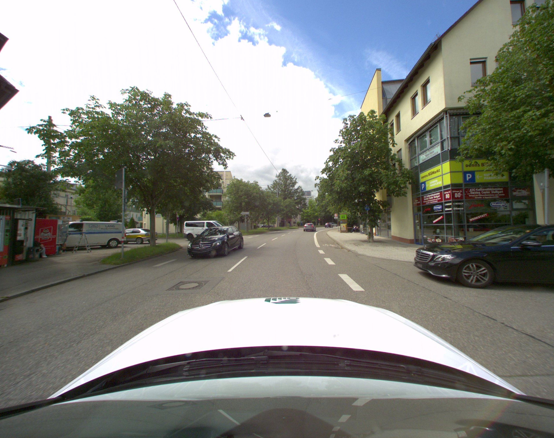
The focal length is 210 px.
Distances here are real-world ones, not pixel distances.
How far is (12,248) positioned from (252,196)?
24175 mm

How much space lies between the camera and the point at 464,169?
1143cm

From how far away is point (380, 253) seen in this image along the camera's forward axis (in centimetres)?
1094

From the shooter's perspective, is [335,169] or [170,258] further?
[335,169]

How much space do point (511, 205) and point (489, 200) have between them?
3.29 ft

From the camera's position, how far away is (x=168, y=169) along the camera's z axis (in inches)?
488

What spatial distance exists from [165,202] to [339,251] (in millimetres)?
12718

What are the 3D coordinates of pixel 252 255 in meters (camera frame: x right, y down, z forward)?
(-1.17, 1.71, 10.07)

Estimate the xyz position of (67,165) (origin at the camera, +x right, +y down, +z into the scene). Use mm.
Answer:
(-9481, -2400, 9683)

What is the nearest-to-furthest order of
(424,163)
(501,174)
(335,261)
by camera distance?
(335,261) < (501,174) < (424,163)

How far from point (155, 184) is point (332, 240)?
15158 mm

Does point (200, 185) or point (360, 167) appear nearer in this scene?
point (200, 185)

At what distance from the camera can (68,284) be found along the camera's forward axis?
650cm

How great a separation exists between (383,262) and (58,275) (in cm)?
1156

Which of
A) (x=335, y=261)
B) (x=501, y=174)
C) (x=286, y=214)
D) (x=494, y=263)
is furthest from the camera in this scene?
(x=286, y=214)

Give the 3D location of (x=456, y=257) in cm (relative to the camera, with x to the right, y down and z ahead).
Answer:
(424, 90, 499)

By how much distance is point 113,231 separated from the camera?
1600 cm

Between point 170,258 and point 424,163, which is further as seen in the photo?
point 424,163

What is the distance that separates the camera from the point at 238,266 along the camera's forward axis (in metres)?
7.51

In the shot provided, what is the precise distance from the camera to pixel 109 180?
11331 millimetres

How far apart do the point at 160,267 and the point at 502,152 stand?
46.1 feet

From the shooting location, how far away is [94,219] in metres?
18.5

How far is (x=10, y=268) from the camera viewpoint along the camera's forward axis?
27.5 ft
